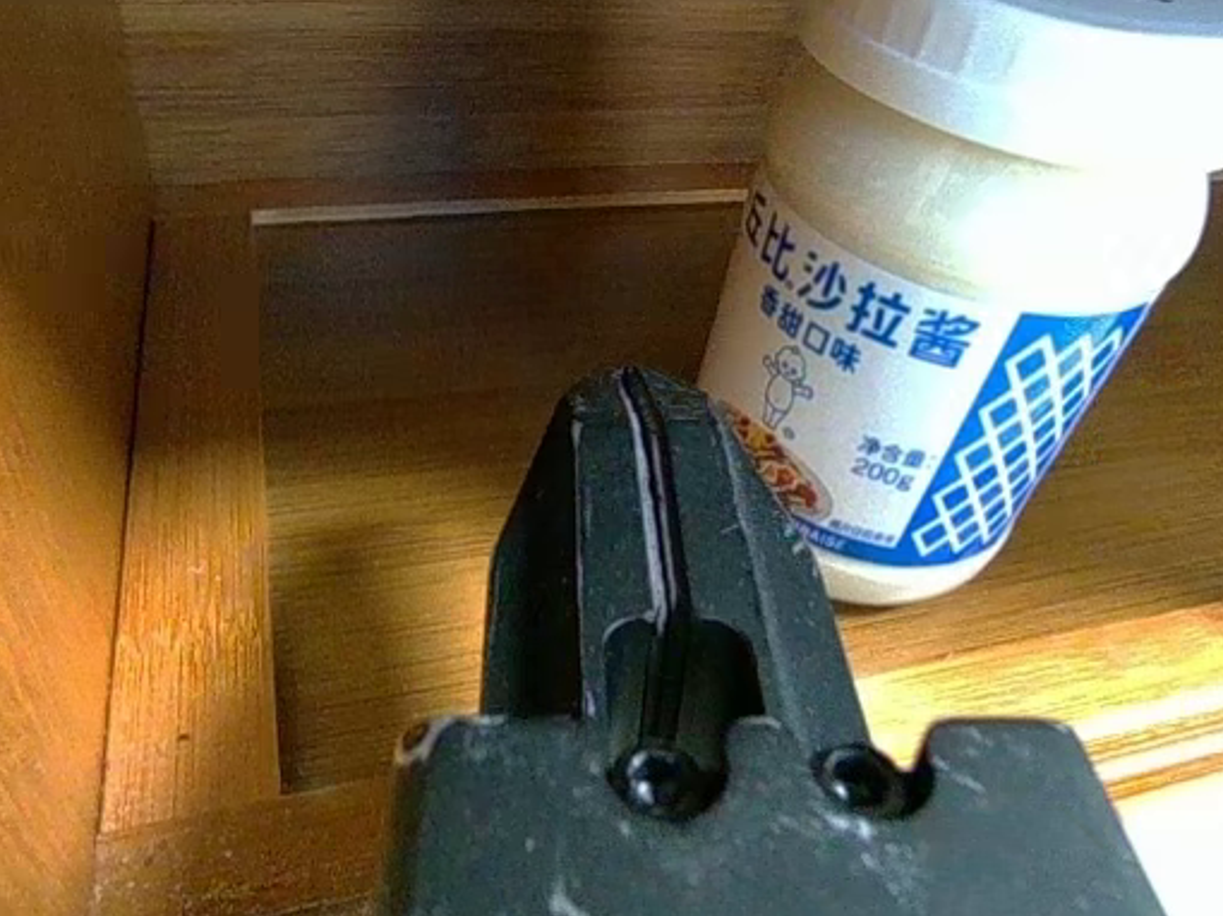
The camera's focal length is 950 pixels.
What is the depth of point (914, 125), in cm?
11.8
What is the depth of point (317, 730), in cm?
13.1
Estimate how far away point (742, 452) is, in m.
0.090
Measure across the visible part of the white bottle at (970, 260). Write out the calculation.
True span ≈ 5.7 cm
Edges: (754, 188), (1143, 318)
Span in pixels = √((1143 - 754)² + (318 - 188)²) = 410 px
